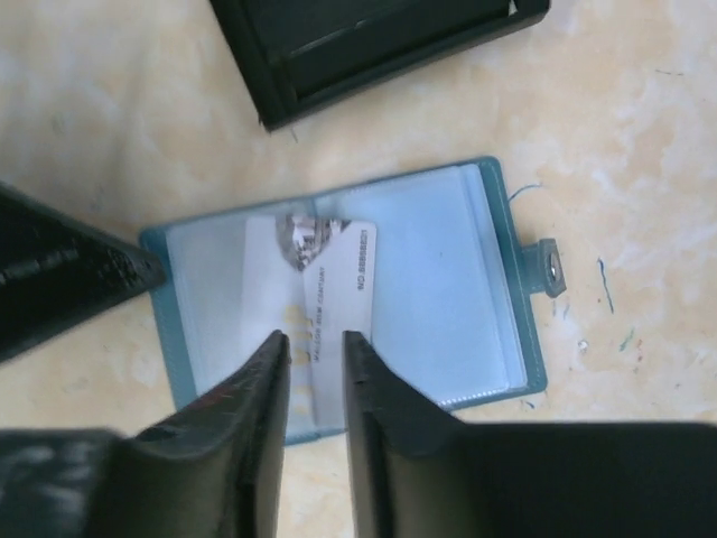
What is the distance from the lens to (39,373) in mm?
202

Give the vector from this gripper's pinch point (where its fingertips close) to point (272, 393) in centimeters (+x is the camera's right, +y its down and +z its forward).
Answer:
(-0.4, 0.3, -5.4)

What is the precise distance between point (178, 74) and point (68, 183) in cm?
6.8

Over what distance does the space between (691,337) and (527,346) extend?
7.4cm

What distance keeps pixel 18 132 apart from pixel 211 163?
0.09 meters

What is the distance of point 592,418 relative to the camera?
8.58 inches

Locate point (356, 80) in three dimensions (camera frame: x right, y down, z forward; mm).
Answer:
(-1, -71, 183)

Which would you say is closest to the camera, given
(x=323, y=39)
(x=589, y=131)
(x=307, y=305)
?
(x=323, y=39)

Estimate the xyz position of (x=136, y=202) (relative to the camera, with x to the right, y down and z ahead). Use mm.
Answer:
(-98, -29, 207)

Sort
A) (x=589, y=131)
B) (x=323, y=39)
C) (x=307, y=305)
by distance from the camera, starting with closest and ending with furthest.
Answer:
1. (x=323, y=39)
2. (x=307, y=305)
3. (x=589, y=131)

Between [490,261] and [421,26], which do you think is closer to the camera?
[421,26]

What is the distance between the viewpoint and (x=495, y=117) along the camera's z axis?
0.22m

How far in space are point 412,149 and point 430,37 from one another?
0.155 feet

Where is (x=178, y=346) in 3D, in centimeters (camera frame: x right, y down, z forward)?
(-7.7, 3.3, 20.4)

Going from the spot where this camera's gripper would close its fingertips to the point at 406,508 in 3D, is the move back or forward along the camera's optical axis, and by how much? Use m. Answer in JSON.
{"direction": "back", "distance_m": 0.099}

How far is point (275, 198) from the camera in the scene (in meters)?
0.21

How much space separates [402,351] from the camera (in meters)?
0.21

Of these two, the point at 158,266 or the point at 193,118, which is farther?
the point at 193,118

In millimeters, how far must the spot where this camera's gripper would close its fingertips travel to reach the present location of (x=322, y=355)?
57

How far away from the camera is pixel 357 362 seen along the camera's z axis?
0.368 ft

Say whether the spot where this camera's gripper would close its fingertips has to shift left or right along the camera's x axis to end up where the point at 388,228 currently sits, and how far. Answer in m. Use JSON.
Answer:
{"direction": "right", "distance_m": 0.025}

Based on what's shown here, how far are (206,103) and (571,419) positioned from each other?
0.22 meters

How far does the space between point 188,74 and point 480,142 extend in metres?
0.13

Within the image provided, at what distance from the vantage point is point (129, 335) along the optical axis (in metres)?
0.20

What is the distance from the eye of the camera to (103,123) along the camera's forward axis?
20.8 cm

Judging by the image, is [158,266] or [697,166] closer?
[158,266]

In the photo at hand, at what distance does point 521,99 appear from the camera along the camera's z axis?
0.720ft
